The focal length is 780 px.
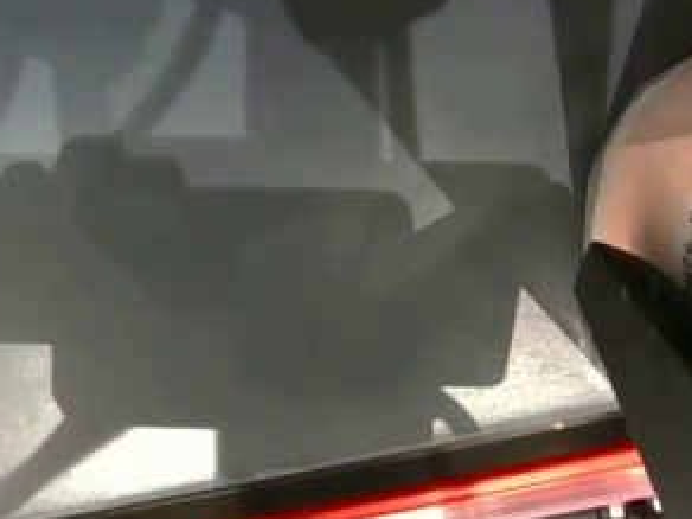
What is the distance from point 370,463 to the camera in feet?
0.515

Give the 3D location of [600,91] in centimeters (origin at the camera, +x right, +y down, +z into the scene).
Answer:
(4.5, -3.0, 15.0)

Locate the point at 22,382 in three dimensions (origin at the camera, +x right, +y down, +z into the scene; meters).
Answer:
(-0.062, 0.024, 0.143)

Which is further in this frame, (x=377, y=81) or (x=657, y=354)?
(x=377, y=81)

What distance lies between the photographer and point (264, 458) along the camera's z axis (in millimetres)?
154

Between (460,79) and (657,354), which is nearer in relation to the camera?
(657,354)

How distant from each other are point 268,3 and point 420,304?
0.062 meters

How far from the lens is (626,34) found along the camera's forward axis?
14.9 cm

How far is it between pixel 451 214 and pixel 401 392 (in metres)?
0.036

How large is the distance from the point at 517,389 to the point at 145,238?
0.256 ft

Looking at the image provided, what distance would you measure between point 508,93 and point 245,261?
5.6 centimetres

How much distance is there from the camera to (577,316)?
156 mm

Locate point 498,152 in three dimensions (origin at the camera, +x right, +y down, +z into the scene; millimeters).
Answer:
(27, -19, 149)

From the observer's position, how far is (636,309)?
11.8 centimetres

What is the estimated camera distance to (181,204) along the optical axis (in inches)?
5.64

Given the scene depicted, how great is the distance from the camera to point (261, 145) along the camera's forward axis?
0.470 ft

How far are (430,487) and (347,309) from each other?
0.039m

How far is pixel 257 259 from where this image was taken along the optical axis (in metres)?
0.146

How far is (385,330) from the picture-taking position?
0.498 feet

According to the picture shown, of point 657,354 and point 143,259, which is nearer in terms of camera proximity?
point 657,354

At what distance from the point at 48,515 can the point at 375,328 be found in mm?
76
